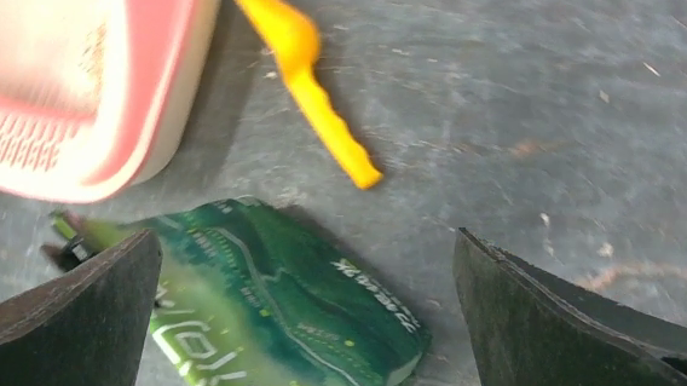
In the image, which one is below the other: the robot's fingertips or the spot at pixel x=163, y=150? The robot's fingertips
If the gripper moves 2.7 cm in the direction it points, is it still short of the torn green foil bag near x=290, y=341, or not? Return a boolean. True
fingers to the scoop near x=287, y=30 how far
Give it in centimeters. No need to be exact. Around 31 cm
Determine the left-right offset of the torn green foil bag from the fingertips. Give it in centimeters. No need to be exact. 1 cm left
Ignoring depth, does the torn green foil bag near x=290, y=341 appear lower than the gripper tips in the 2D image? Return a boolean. True
